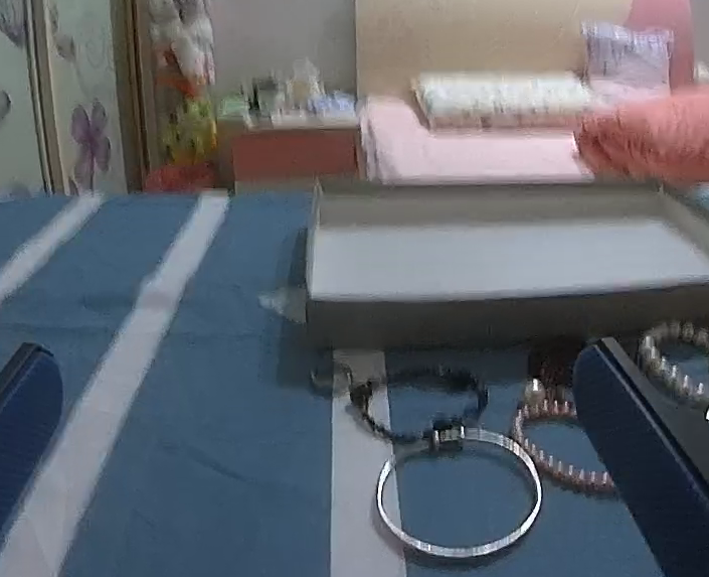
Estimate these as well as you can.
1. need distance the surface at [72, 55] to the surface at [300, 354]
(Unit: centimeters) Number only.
170.6
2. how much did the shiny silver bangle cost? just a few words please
can't tell from a photo
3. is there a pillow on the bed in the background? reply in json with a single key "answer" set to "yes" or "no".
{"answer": "yes"}
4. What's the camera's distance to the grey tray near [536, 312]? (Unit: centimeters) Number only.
34.0
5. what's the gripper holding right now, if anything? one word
nothing
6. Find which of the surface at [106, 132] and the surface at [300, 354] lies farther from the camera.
surface at [106, 132]
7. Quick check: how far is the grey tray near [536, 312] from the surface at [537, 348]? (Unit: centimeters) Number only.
2.1
